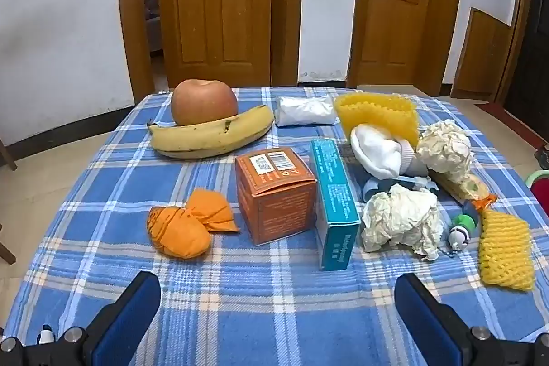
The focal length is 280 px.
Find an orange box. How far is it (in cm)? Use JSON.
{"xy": [276, 185], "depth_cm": 17.0}
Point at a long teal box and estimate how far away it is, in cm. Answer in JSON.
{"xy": [336, 214], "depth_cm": 15.6}
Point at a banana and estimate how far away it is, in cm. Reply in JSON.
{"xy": [221, 136], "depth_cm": 25.9}
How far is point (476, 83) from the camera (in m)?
2.02
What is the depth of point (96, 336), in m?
0.06
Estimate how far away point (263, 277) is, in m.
0.18
